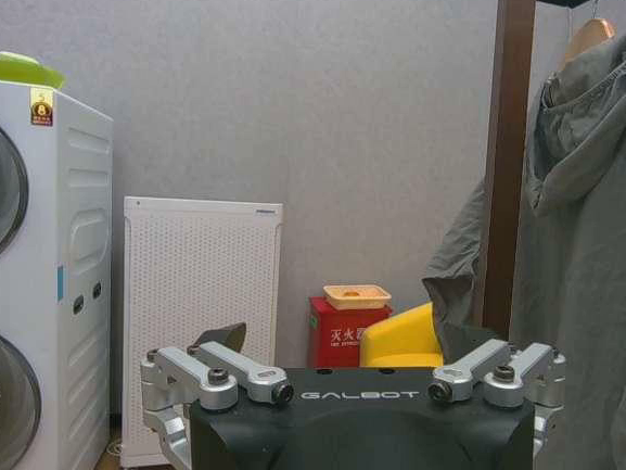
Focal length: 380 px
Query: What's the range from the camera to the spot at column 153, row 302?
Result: 1180 millimetres
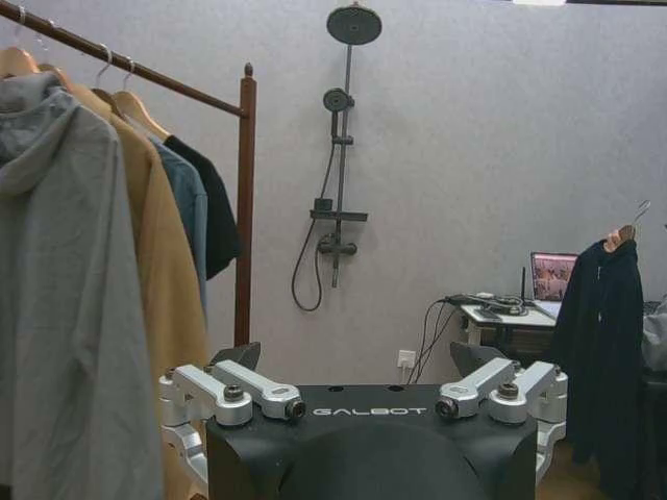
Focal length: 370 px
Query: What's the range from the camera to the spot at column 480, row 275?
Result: 1903 millimetres
